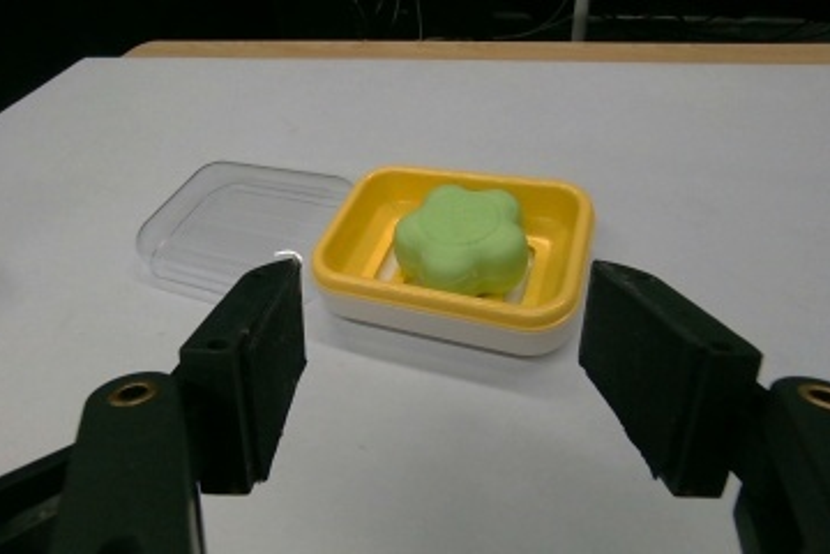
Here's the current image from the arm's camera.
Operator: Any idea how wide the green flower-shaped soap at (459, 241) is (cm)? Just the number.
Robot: 6.2
